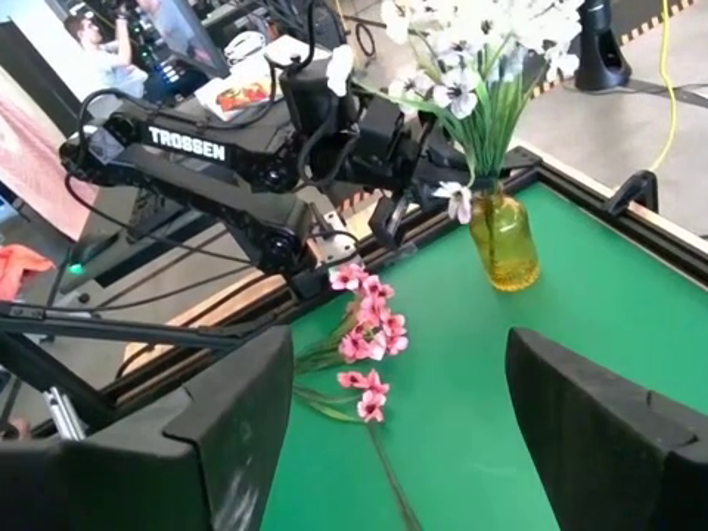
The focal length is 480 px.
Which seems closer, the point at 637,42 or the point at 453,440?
the point at 453,440

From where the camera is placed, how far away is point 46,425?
749 millimetres

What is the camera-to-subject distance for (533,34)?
0.363 m

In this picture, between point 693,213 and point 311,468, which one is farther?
point 693,213

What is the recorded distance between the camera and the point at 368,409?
508 mm

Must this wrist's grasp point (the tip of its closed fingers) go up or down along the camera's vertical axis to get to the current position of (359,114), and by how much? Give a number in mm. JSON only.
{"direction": "up", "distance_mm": 178}

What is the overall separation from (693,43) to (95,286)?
9.404ft

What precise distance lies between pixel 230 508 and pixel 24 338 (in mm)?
683

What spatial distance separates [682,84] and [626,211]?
211.6cm

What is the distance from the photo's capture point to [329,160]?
52.6 cm

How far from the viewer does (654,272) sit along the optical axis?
502mm

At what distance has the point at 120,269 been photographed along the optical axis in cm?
104.0

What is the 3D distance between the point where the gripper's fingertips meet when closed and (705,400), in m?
0.406

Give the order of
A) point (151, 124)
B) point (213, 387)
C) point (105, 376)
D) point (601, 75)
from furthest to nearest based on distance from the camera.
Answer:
point (601, 75) → point (105, 376) → point (151, 124) → point (213, 387)

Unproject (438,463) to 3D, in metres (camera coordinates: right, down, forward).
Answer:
(0.081, 0.189, 0.450)

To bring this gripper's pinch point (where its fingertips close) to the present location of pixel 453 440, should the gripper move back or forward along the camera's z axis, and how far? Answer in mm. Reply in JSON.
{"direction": "forward", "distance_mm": 352}

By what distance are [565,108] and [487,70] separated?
7.804ft

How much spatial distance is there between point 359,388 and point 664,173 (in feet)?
5.801

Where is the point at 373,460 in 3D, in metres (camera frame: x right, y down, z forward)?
(0.020, 0.199, 0.482)

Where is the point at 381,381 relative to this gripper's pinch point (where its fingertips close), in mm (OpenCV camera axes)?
(20, 115, 444)

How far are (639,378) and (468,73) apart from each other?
0.309 meters

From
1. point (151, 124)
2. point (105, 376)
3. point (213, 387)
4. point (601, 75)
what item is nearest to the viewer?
point (213, 387)

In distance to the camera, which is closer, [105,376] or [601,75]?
[105,376]

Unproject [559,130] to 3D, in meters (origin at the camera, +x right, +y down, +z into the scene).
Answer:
(1.003, -0.656, 2.313)

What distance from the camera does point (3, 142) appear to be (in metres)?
3.592

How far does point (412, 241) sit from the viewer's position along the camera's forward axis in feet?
2.321

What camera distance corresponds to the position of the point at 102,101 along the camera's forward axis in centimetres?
61.2
